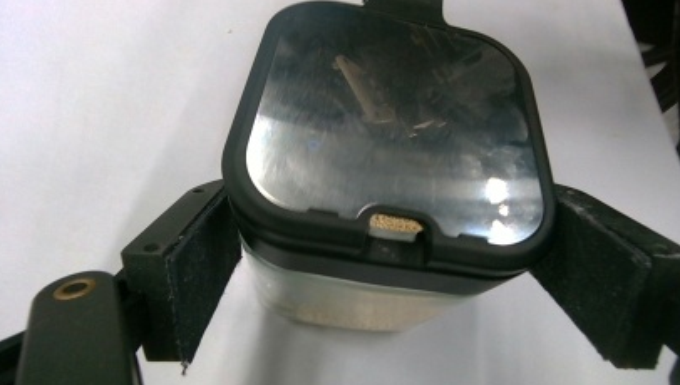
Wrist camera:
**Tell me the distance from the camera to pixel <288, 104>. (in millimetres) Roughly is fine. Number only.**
76

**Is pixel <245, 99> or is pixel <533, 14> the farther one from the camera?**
pixel <533, 14>

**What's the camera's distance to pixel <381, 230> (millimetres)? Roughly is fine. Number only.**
67

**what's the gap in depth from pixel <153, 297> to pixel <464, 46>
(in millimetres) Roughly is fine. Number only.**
24

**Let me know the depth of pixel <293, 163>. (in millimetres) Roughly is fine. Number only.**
70

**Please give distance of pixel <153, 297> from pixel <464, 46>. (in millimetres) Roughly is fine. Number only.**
89

